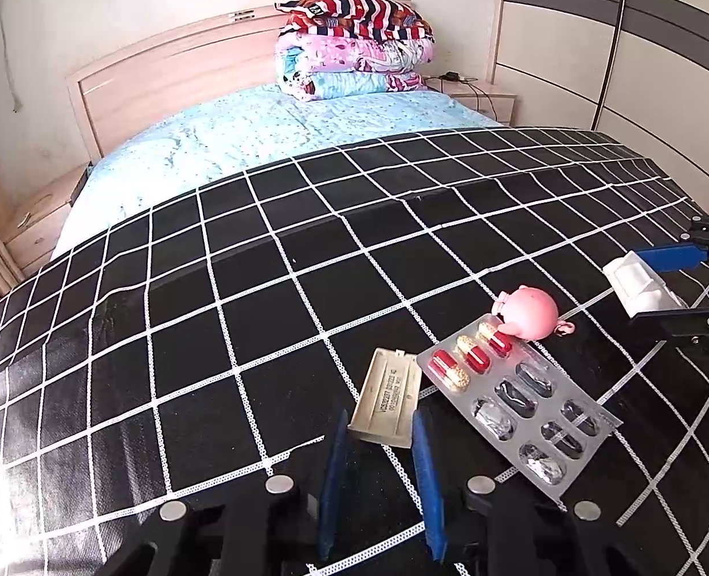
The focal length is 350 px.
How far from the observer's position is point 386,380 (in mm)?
145

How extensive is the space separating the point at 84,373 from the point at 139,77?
1742mm

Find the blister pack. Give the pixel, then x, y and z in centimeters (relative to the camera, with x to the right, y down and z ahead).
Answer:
(518,398), at (7.3, 4.8, 14.0)

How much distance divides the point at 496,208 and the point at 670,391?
18.4 centimetres

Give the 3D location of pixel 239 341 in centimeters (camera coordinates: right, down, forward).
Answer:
(-6.0, 2.7, 17.5)

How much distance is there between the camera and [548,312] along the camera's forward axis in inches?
6.02

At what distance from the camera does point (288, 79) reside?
4.628 feet

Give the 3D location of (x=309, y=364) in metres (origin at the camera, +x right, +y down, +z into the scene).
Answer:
(-0.022, 0.036, 0.163)

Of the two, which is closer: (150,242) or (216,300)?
(216,300)

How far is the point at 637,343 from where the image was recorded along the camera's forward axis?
157mm

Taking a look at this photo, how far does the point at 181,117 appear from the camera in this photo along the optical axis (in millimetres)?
1398

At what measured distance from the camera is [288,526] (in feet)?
0.21

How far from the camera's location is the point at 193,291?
0.672ft

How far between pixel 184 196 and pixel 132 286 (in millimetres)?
120

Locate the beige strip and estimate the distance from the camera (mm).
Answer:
(386, 392), 140 mm

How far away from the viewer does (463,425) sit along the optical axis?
13.5 centimetres

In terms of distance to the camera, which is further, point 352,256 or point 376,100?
point 376,100

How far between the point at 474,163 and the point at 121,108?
176.3cm

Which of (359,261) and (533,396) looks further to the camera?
(359,261)
